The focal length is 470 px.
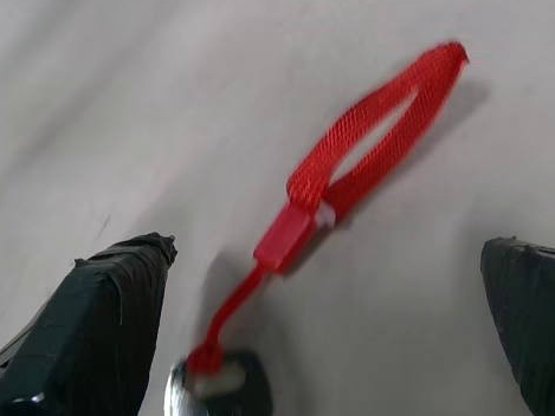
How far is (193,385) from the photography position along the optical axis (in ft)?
0.324

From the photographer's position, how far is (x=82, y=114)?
15.0cm

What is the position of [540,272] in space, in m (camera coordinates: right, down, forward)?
(0.044, 0.011, 0.077)

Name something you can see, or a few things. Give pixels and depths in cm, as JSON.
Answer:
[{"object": "red keychain", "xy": [346, 188], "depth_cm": 11.2}]

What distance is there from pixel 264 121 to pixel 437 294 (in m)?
0.066

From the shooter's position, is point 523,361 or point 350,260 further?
point 350,260

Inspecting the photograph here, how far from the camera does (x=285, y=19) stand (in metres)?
0.148

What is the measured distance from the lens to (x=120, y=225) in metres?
0.127

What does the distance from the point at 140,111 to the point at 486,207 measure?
102 mm

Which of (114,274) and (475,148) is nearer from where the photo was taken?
(114,274)

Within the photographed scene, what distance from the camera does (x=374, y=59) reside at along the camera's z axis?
13.2 cm

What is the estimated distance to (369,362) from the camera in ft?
0.316

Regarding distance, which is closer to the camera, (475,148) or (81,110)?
(475,148)

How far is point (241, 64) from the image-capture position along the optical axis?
0.472 feet

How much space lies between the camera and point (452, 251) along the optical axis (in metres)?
0.104

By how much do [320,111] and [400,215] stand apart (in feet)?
0.125

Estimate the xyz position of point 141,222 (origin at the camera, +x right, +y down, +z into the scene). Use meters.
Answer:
(-0.037, 0.004, 0.126)
